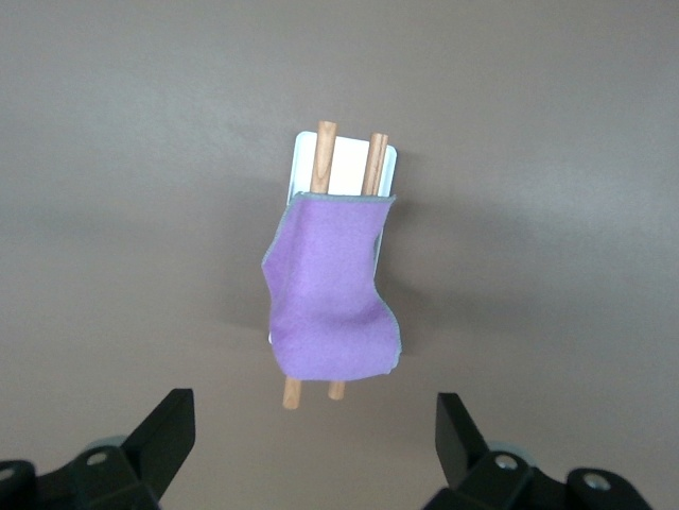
Now find how far the surface at (31, 156) is from the surface at (190, 291).
(1) 109 millimeters
(2) 441 millimeters
(3) 54 millimeters
(4) 219 millimeters
-> 4
Could you estimate how far the surface at (31, 156) is from the camera?
(1) 2112 millimeters
(2) 960 millimeters
(3) 199 millimeters
(4) 437 millimeters
-> 4
Measure the surface at (172, 258) to the surface at (99, 72), straight line.
(1) 205 millimeters
(2) 291 millimeters
-> 1
Depth to the surface at (193, 198), please.
(1) 446 millimeters
(2) 2010 millimeters
(3) 947 millimeters
-> 1
